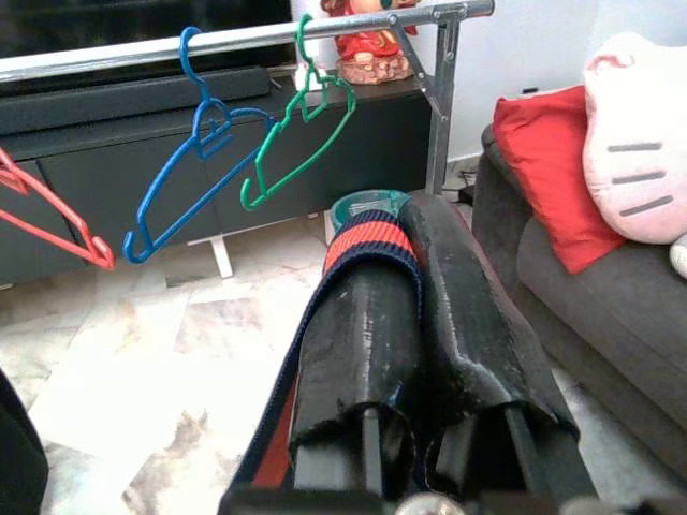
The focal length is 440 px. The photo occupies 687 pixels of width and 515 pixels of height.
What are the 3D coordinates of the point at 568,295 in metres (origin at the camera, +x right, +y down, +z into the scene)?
(0.450, 0.085, 0.865)

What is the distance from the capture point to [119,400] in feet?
3.583

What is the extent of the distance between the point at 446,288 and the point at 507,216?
105.4 centimetres

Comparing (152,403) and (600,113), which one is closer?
(600,113)

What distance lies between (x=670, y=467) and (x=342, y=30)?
37.35 inches

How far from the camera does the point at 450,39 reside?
60.8 centimetres

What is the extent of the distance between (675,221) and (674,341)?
19.4 cm

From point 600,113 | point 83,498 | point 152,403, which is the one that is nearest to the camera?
point 600,113

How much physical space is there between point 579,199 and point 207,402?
951 mm

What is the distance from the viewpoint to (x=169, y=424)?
1.032 m

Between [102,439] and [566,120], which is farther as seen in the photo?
[102,439]

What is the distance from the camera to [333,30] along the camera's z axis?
55.3cm

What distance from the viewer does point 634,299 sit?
74.5cm

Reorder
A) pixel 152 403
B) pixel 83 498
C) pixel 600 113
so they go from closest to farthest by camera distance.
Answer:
pixel 600 113 → pixel 83 498 → pixel 152 403

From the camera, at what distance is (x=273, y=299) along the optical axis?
1382mm

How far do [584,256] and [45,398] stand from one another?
1308 mm

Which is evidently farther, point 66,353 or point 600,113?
point 66,353

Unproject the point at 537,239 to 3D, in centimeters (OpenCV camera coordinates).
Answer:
(41.7, -2.9, 93.3)

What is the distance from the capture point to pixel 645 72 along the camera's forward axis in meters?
0.703

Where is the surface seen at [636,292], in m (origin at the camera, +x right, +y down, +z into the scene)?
(0.505, 0.068, 0.746)

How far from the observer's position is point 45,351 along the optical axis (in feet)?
4.078

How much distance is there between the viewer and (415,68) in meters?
0.667

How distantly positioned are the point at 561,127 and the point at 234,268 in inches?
43.66
